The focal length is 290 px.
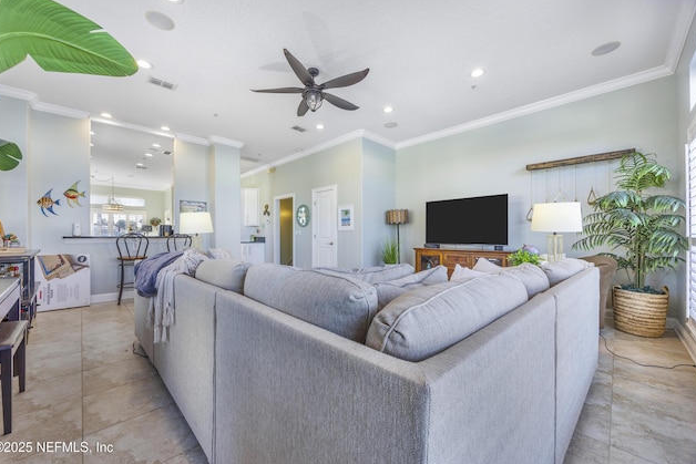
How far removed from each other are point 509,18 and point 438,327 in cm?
282

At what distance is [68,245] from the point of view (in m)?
4.05

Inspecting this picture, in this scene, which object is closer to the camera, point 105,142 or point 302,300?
point 302,300

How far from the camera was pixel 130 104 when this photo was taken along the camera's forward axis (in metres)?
3.87

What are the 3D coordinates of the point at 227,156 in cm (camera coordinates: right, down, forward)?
(-222, -139, 532)

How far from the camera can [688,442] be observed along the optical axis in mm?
1387

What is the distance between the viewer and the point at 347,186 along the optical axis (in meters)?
5.17

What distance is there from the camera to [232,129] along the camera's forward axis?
4.77 m

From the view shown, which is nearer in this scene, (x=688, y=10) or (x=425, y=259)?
(x=688, y=10)

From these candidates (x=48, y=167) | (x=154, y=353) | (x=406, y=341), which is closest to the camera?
(x=406, y=341)

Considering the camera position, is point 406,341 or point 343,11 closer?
point 406,341

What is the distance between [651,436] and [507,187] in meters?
3.32

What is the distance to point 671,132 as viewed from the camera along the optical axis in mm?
3063

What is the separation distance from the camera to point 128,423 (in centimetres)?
152

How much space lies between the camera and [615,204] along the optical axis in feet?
9.57

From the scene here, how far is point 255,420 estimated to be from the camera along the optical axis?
2.91ft

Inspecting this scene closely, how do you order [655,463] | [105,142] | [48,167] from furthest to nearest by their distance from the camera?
[105,142]
[48,167]
[655,463]

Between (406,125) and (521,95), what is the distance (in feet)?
5.26

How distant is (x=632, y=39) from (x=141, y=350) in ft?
16.8

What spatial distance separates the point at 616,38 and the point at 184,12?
3751mm

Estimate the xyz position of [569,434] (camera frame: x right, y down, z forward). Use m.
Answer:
(0.98, 0.90, 1.28)

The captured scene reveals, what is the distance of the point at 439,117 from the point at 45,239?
19.1ft

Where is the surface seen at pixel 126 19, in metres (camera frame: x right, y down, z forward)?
(-1.81, -1.75, 2.36)
